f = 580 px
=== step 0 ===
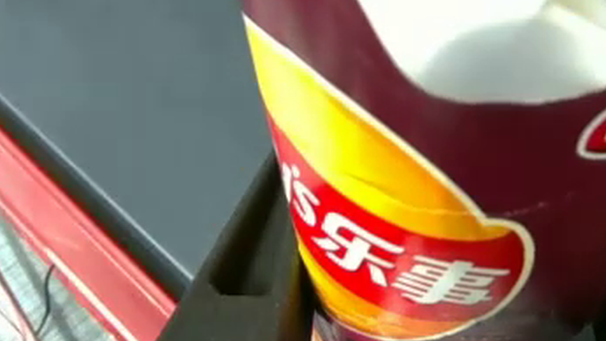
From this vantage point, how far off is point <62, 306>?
About 1193 millimetres from the camera.

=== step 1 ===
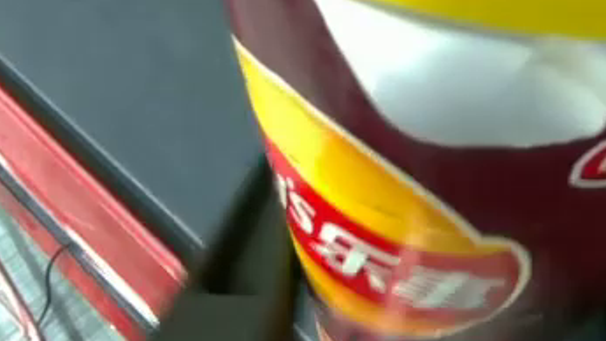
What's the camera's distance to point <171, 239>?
That's 255 millimetres.

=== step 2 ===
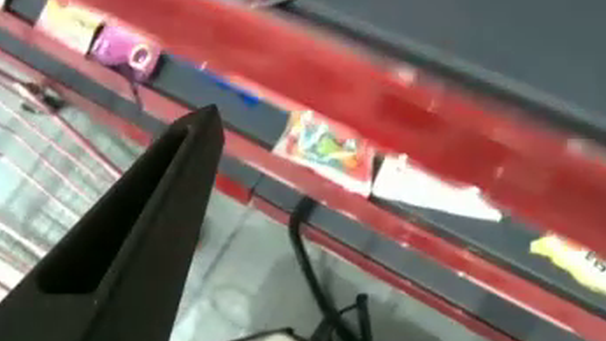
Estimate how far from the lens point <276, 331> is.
Somewhere near 1073 millimetres.

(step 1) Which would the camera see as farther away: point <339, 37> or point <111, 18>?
Farther: point <111, 18>

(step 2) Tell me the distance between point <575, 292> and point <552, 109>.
Roughly 414 millimetres in a straight line.

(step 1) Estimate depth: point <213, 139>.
276 millimetres from the camera.

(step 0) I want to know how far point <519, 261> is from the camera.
Somewhere near 65 millimetres.

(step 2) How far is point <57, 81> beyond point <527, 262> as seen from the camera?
That's about 825 millimetres.

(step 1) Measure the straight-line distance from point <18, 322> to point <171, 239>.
It comes to 1058 millimetres.

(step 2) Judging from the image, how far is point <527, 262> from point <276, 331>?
Around 624 millimetres, point to point.

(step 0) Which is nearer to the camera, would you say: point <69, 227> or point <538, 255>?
The closer one is point <538, 255>.

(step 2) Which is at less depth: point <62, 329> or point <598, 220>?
That's point <62, 329>.

